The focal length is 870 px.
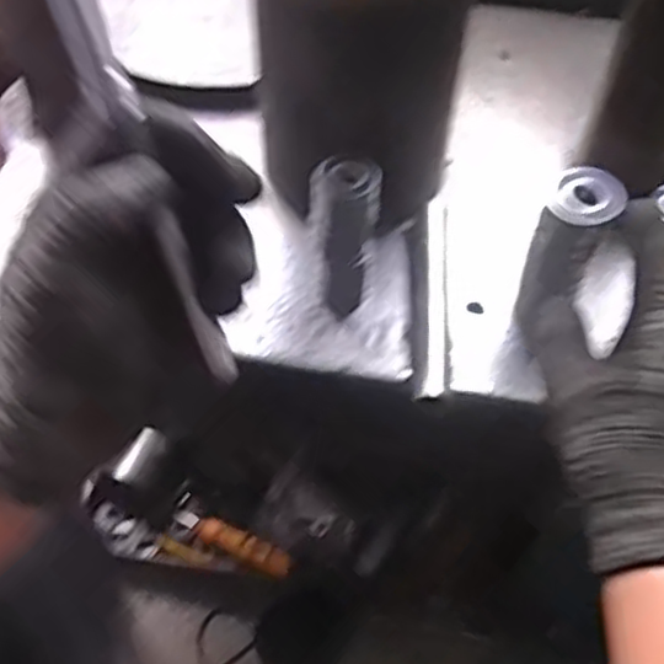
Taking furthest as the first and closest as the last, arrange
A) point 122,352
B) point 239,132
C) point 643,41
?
point 239,132 > point 643,41 > point 122,352

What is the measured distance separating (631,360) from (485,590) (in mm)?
517

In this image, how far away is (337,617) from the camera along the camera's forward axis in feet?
2.83

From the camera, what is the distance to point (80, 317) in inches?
12.25

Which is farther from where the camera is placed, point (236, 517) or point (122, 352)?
point (236, 517)

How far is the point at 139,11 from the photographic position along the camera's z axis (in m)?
0.69

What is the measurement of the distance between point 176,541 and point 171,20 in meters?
0.52

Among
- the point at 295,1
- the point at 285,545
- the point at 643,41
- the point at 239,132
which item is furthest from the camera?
the point at 285,545

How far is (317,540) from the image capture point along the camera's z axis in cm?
86.7

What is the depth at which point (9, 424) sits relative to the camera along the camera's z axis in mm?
321

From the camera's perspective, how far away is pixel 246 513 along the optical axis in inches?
34.14

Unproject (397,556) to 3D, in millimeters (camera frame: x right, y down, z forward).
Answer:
(65, 223, 871)

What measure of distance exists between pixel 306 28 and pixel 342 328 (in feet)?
0.60

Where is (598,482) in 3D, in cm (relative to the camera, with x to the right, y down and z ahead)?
(12.0, 6.8, 39.3)

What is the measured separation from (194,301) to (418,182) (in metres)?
0.29

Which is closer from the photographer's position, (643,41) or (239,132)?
(643,41)

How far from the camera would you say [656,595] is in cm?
35.9

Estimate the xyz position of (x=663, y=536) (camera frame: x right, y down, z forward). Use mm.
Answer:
(139, 86, 368)

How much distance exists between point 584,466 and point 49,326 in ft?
0.79

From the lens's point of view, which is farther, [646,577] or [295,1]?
[295,1]

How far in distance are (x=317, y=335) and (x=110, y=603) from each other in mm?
467

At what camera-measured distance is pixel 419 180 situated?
602 millimetres

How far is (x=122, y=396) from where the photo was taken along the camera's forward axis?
1.130ft
